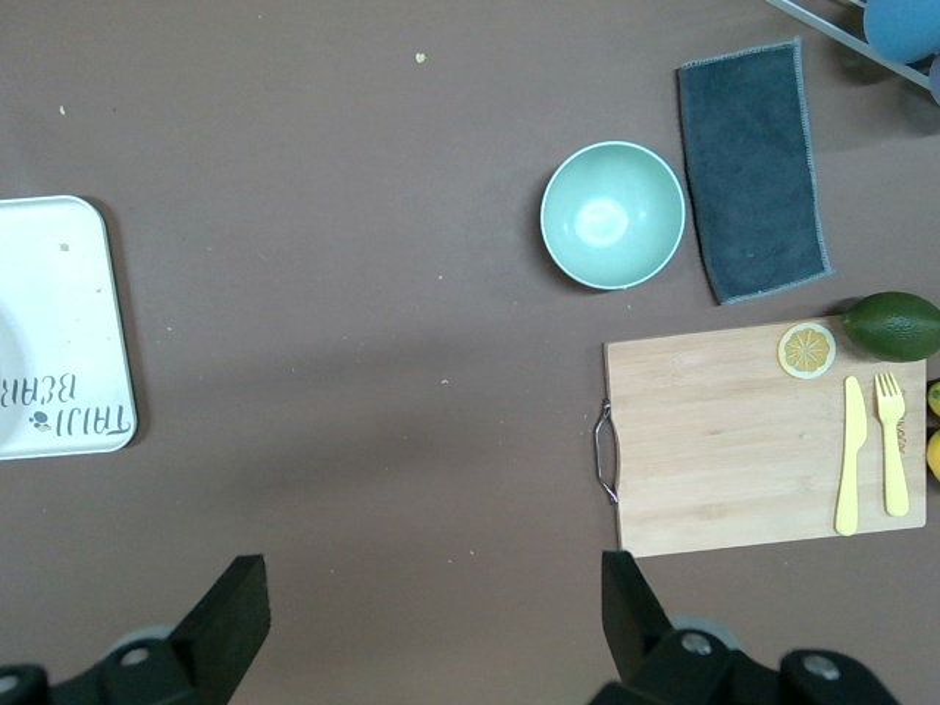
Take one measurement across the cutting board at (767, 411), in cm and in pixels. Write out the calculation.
Real span ≈ 23.7 cm
Edge pixels: (759, 326), (781, 541)
Span in pixels = √((781 − 759)² + (541 − 326)²) = 216 px
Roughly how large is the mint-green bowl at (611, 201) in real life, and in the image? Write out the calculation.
Real span ≈ 13.3 cm
Edge pixels: (561, 267), (664, 163)
Span in pixels = √((664 − 561)² + (267 − 163)²) = 146 px
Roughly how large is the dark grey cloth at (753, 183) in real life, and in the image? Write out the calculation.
Real span ≈ 23.7 cm
Edge pixels: (735, 53), (769, 293)
Span in pixels = √((769 − 735)² + (293 − 53)²) = 242 px
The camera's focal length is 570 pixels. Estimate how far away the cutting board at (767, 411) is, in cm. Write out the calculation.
Depth = focal length × real span ÷ span in pixels = 570 × 23.7 ÷ 216 = 62.5 cm
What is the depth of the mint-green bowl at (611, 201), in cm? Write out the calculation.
Depth = focal length × real span ÷ span in pixels = 570 × 13.3 ÷ 146 = 51.9 cm
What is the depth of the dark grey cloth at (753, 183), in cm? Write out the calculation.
Depth = focal length × real span ÷ span in pixels = 570 × 23.7 ÷ 242 = 55.8 cm
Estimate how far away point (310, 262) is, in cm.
57.7
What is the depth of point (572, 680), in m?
0.645
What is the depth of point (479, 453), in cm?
60.5
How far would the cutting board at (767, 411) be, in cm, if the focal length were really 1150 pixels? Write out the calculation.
Depth = focal length × real span ÷ span in pixels = 1150 × 23.7 ÷ 216 = 126.2 cm
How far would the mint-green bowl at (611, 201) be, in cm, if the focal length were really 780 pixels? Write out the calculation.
Depth = focal length × real span ÷ span in pixels = 780 × 13.3 ÷ 146 = 71.1 cm
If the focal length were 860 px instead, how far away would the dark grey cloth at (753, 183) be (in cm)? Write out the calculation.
Depth = focal length × real span ÷ span in pixels = 860 × 23.7 ÷ 242 = 84.2 cm
